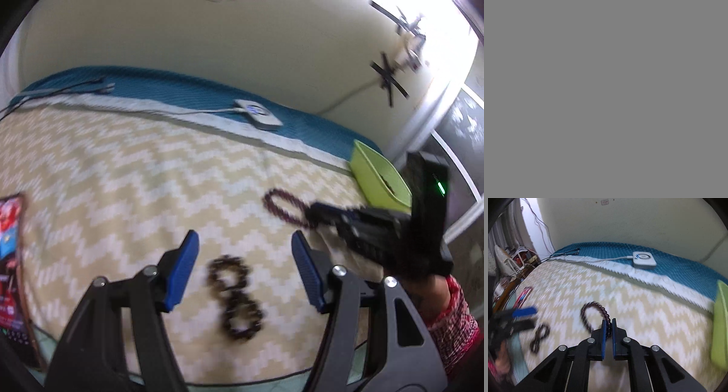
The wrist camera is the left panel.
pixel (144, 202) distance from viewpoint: 145 mm
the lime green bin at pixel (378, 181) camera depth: 252 mm
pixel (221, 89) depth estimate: 352 mm
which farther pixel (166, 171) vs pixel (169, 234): pixel (166, 171)
